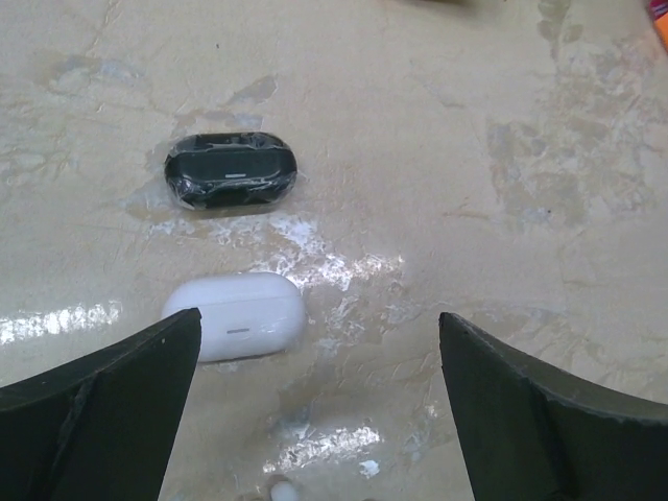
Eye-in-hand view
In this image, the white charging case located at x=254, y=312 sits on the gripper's left.
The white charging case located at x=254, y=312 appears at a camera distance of 190 mm.
